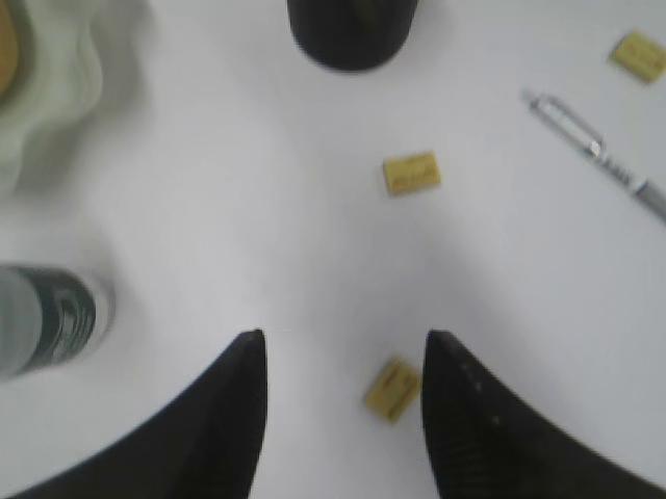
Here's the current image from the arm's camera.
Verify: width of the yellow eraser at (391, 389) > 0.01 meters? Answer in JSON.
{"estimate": true}

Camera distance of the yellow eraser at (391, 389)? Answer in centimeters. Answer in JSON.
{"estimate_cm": 29.1}

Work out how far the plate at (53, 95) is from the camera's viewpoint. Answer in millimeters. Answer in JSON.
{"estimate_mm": 306}

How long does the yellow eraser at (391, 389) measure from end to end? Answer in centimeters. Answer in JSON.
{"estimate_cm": 3.4}

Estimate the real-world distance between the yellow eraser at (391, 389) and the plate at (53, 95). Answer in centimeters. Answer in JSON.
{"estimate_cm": 26.2}

